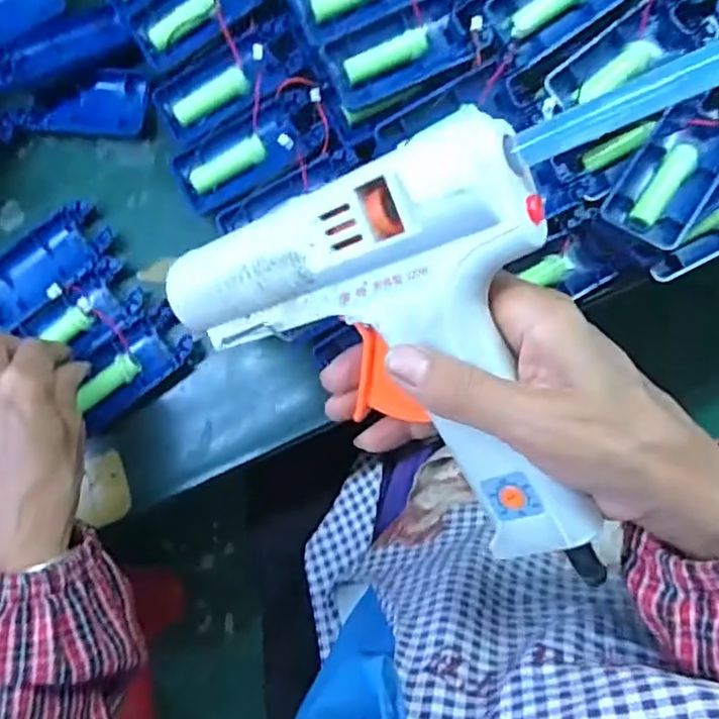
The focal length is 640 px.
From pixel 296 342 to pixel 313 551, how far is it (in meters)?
0.190

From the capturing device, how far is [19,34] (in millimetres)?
413

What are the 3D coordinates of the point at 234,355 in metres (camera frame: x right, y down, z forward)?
(-0.079, -0.002, 0.406)

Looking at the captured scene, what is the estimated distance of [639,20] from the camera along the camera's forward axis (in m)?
0.348

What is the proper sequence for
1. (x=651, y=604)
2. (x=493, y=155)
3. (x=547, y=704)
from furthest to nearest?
(x=651, y=604) > (x=547, y=704) > (x=493, y=155)

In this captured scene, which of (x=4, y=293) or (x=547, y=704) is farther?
(x=4, y=293)

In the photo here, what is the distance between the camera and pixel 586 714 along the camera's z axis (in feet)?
0.714

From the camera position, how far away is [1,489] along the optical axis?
1.020 ft

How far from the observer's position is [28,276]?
1.383 ft

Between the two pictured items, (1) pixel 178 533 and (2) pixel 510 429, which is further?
(1) pixel 178 533

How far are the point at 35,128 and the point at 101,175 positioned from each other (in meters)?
0.051

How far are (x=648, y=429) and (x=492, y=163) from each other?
0.336 feet

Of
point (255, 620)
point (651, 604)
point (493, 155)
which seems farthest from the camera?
point (255, 620)

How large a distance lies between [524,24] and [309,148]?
13.9 cm

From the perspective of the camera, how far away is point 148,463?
16.07 inches

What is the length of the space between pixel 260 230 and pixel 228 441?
17.9 centimetres

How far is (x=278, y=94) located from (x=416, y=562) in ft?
1.001

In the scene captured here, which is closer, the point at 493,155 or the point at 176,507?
the point at 493,155

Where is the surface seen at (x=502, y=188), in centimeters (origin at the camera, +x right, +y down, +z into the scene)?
(4.5, -5.4, 20.3)

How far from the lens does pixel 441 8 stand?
37.0 cm

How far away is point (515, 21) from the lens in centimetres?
35.9

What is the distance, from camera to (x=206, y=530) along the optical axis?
1104 millimetres

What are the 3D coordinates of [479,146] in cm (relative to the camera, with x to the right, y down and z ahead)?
(3.7, -6.6, 20.0)
